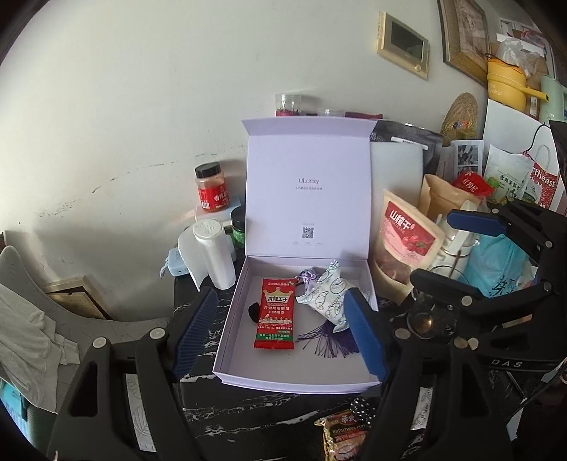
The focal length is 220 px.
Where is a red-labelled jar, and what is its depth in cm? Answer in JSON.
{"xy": [212, 187], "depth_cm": 47.5}
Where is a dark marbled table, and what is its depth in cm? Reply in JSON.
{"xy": [255, 415], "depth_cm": 22.3}
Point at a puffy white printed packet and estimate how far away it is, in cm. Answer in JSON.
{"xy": [327, 299], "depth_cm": 30.9}
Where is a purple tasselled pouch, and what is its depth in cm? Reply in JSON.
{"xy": [343, 340], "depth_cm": 31.0}
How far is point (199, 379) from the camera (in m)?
0.264
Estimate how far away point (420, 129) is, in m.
0.357
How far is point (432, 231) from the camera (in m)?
0.263
